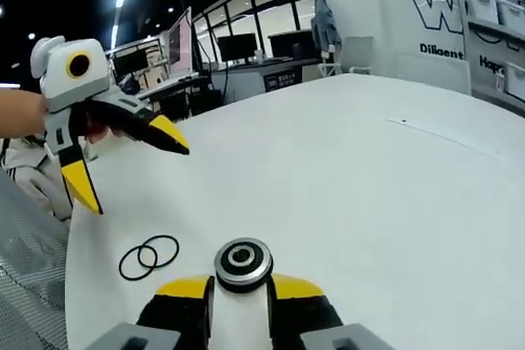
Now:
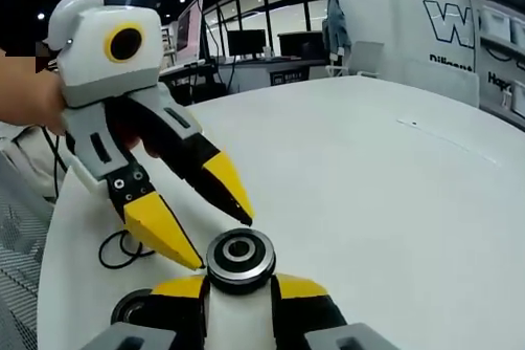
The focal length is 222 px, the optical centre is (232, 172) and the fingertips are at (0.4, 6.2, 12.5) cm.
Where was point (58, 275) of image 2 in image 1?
[82, 288]
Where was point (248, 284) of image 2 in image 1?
[249, 285]
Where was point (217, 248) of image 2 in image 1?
[223, 256]
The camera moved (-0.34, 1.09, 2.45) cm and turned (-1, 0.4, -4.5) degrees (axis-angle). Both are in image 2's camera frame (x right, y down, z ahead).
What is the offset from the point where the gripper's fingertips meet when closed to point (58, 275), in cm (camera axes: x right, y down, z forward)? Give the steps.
In image 1: (82, 288)
Lens distortion: too large to triangulate
Depth ≈ 13.5 cm
Right of the camera ≈ -15.5 cm
Down from the camera ≈ 9.1 cm
Offset = (right, down, depth) - fingertips = (-15.5, 9.1, 13.5) - (0.4, 6.2, 12.5) = (-15.9, 2.9, 1.0) cm
Between the fingers? no
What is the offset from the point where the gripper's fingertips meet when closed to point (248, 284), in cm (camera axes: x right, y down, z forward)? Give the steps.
In image 1: (249, 285)
Lens distortion: too large to triangulate
Depth ≈ 11.4 cm
Right of the camera ≈ 0.9 cm
Down from the camera ≈ 6.3 cm
Offset = (right, down, depth) - fingertips = (0.9, 6.3, 11.4) - (0.4, 6.2, 12.5) = (0.5, 0.1, -1.1) cm
Between the fingers? yes
